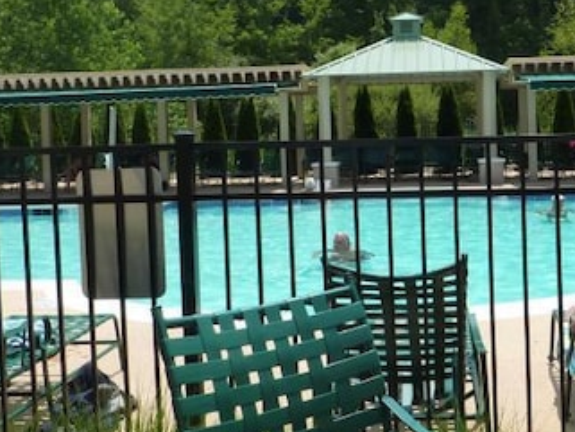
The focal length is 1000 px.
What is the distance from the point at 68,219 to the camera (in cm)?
2050

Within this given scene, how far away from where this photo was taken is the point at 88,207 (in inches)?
170

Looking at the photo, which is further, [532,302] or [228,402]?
[532,302]

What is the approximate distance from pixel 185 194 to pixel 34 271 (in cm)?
1222

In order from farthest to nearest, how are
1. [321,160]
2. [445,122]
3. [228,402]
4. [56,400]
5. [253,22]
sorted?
1. [253,22]
2. [445,122]
3. [56,400]
4. [321,160]
5. [228,402]

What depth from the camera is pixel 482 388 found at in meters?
4.48

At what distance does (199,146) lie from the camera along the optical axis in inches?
158

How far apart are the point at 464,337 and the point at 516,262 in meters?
10.5

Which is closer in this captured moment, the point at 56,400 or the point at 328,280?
the point at 328,280

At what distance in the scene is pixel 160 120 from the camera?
25.5 meters

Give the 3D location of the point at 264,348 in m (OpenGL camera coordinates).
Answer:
(-0.07, -0.38, -2.96)

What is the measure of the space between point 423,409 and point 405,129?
76.7 ft

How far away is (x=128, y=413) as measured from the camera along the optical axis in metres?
3.84

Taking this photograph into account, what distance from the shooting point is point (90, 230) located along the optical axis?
4.52 meters

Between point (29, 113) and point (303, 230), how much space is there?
16509mm

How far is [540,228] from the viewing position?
1838 centimetres

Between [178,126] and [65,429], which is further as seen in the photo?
[178,126]

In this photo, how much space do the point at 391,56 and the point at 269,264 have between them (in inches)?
339

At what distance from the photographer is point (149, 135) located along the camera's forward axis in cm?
2946

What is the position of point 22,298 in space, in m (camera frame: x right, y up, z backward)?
(-2.64, -0.81, -10.39)

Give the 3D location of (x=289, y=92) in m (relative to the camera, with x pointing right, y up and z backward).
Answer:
(0.05, 3.09, -24.94)

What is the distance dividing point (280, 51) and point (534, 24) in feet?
39.1

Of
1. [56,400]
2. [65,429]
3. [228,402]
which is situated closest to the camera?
[228,402]
